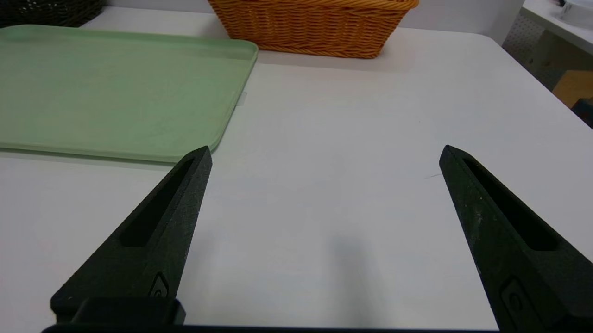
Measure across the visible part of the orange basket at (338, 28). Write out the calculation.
Real span: about 23.7 cm
Edges: (225, 29), (394, 29)
Span in the image = 394 - 225 = 169 px
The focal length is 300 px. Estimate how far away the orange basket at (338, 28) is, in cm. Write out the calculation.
Distance = focal length * real span / span in the image = 300 * 23.7 / 169 = 42.1 cm
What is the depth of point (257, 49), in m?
0.432
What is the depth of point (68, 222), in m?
0.215
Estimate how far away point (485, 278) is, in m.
0.085
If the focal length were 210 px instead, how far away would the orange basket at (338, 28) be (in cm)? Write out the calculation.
Distance = focal length * real span / span in the image = 210 * 23.7 / 169 = 29.4 cm
